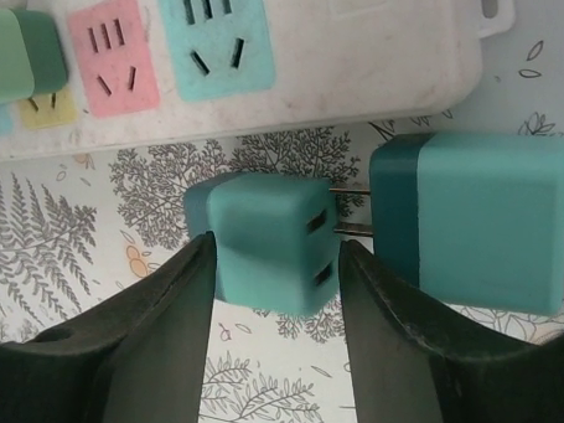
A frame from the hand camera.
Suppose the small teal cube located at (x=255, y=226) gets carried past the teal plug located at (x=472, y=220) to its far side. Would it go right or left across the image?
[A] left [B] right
B
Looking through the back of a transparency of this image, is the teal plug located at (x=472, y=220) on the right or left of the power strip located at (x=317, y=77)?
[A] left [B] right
A
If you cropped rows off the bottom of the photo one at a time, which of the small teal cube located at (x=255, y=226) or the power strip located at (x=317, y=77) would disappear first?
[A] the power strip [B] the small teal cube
B
